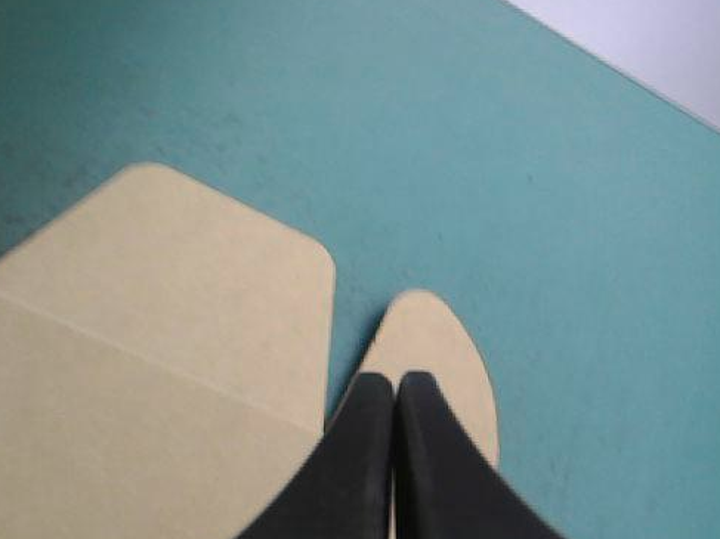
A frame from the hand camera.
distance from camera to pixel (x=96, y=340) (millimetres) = 353
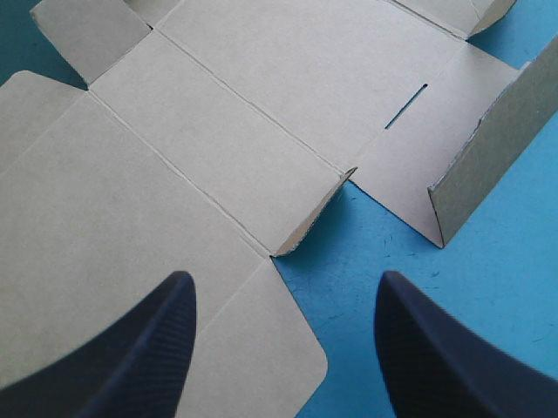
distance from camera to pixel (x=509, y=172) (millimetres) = 373
